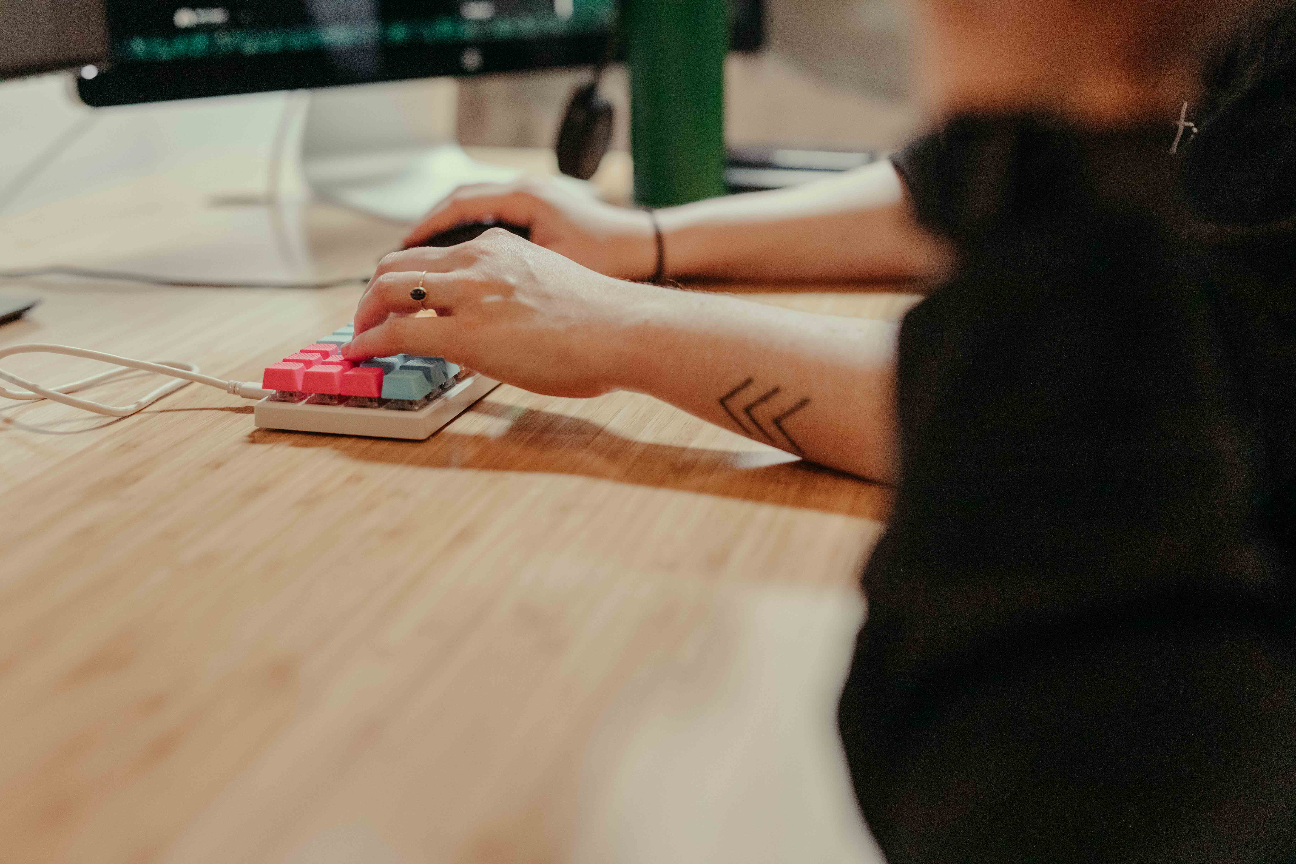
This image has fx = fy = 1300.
Let me know the length of the mechanical keyboard near 364,393.
1) 8.2 inches
2) 4.6 inches
Answer: 2) 4.6 inches
Given the mechanical keyboard near 364,393 and the computer mouse near 472,233, return the one closer to the camera.
1) the computer mouse
2) the mechanical keyboard
Answer: 2) the mechanical keyboard
